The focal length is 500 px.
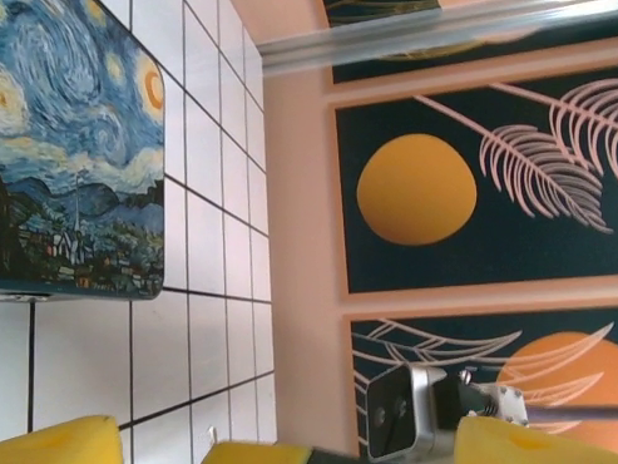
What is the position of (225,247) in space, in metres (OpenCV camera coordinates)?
(-0.096, 0.018, 0.563)

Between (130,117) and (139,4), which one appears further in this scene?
(139,4)

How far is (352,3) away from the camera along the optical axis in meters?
0.77

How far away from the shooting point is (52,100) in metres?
0.18

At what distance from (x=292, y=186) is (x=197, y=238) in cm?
35.0

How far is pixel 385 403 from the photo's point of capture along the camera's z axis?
9.69 inches

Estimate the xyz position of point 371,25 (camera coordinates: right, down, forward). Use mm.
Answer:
(99, -329, 815)

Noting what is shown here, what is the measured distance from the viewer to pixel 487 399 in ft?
0.74

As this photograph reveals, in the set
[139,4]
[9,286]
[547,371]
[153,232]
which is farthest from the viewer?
[547,371]

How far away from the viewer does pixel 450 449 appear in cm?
22.1

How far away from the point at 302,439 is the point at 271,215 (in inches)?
13.92

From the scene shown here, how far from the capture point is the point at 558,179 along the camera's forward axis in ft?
2.47

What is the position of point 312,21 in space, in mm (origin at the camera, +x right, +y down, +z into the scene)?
(5, -331, 800)

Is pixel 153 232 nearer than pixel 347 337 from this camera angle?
Yes

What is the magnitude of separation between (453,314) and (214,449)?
611 millimetres

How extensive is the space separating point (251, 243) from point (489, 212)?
0.36 metres

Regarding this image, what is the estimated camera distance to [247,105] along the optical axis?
0.71 metres

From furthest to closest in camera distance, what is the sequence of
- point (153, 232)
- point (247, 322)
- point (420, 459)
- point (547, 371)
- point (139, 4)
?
1. point (547, 371)
2. point (247, 322)
3. point (139, 4)
4. point (153, 232)
5. point (420, 459)

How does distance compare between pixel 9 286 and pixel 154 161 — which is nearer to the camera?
pixel 9 286

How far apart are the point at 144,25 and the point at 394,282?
1.663 feet

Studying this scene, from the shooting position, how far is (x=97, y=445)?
0.255ft

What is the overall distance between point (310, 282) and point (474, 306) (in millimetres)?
247

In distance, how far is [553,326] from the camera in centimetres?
71.3
